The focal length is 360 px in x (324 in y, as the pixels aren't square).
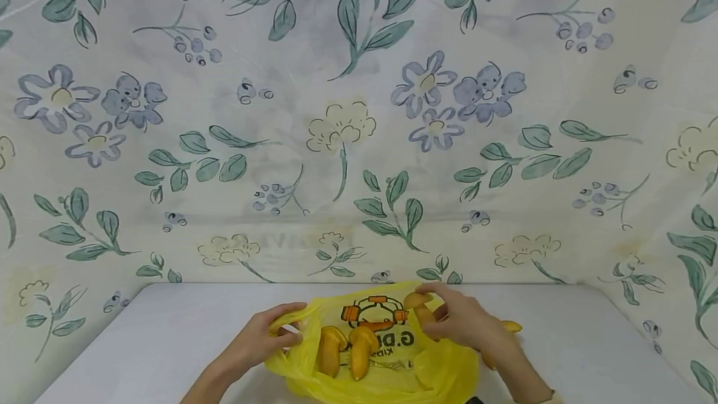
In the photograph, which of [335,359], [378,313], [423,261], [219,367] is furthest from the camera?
[423,261]

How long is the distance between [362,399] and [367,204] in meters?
0.345

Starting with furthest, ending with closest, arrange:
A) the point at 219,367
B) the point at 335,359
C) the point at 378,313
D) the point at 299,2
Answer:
the point at 378,313, the point at 335,359, the point at 299,2, the point at 219,367

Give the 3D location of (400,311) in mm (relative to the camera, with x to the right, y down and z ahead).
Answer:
(74, 219, 659)

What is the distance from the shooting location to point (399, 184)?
0.676m

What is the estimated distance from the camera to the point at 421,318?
56.5 centimetres

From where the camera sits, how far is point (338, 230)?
0.720m

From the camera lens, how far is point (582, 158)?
616 mm

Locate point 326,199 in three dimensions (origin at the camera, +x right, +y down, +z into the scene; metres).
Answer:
(-0.062, -0.005, 0.685)

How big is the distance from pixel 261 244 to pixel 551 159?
58.5cm

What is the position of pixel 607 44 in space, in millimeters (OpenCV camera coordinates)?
(359, -253, 508)

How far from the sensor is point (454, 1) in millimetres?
514

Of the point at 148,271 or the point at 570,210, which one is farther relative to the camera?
the point at 148,271

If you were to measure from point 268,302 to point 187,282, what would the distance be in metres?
0.191

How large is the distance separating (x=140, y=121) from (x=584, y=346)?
91.8cm

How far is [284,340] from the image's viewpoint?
1.798ft

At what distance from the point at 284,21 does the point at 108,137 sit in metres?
0.374

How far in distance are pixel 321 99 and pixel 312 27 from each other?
0.404 ft

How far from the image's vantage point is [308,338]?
58.4 cm

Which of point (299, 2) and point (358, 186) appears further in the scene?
point (358, 186)

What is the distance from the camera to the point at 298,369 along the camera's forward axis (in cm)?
52.6

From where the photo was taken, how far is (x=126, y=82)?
0.588 meters

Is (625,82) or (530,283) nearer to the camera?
(625,82)
